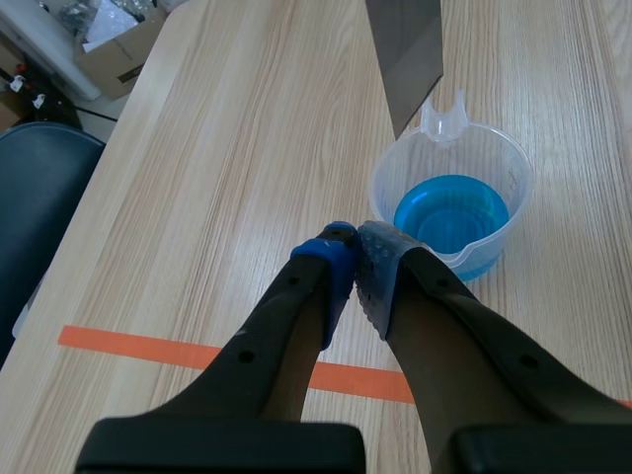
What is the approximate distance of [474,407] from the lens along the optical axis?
2.93 inches

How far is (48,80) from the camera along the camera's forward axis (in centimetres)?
192.6

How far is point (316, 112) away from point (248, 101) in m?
0.097

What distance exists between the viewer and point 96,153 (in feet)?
1.684

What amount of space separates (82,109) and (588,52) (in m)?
2.332

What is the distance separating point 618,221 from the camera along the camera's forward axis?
27.1 centimetres

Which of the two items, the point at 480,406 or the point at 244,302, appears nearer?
the point at 480,406

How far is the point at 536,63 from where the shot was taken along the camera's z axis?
353mm

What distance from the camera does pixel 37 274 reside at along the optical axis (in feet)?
1.648

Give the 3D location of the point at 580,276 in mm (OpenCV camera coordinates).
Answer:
(179, 23, 264)

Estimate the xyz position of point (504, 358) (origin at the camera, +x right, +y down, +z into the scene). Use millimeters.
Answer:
(32, 20, 67)

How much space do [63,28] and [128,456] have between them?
249.7cm

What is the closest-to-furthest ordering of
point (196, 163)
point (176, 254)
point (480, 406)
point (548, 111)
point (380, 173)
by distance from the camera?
1. point (480, 406)
2. point (380, 173)
3. point (548, 111)
4. point (176, 254)
5. point (196, 163)

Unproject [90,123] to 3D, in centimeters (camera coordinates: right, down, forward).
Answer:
(-117.5, -61.7, 197.4)

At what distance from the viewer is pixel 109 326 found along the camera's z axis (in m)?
0.376

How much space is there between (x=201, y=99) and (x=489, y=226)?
385 mm

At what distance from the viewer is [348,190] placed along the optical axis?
1.172 ft

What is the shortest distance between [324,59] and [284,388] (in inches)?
17.60

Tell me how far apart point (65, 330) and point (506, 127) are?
0.464 m

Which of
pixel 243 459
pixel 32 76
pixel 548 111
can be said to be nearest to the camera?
pixel 243 459

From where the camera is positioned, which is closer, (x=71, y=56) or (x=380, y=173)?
(x=380, y=173)

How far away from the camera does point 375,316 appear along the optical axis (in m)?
0.124

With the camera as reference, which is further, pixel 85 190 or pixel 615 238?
pixel 85 190
